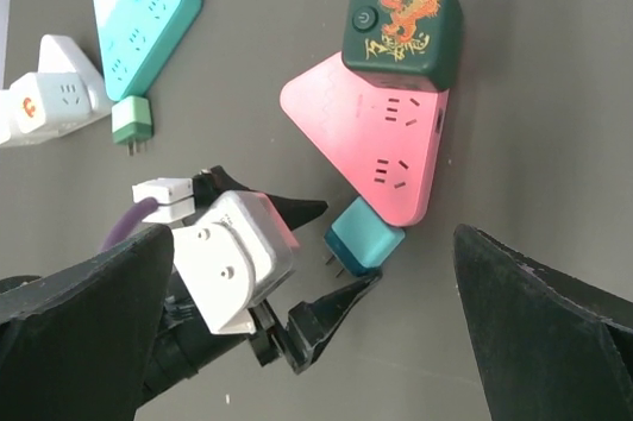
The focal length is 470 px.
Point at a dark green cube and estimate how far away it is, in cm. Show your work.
Location: (402, 38)
Opposite edges: (345, 31), (462, 31)
Span in the image = 462 - 345 = 117 px
Actual span ≈ 6.9 cm
Depth = focal length × actual span / span in the image = 470 × 6.9 / 117 = 27.7 cm
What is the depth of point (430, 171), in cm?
31.1
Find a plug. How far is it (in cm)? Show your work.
Location: (361, 240)
Opposite edges: (334, 221), (384, 260)
Span in the image = √((384 - 334)² + (260 - 221)²) = 63 px
Actual span ≈ 4.5 cm
Depth = focal length × actual span / span in the image = 470 × 4.5 / 63 = 33.6 cm
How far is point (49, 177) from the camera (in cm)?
64.5
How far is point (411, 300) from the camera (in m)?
0.33
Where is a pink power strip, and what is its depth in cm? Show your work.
Location: (378, 133)
Opposite edges: (284, 110), (434, 163)
Span in the image = √((434 - 284)² + (163 - 110)²) = 159 px
Actual span ≈ 11.6 cm
Depth = focal length × actual span / span in the image = 470 × 11.6 / 159 = 34.3 cm
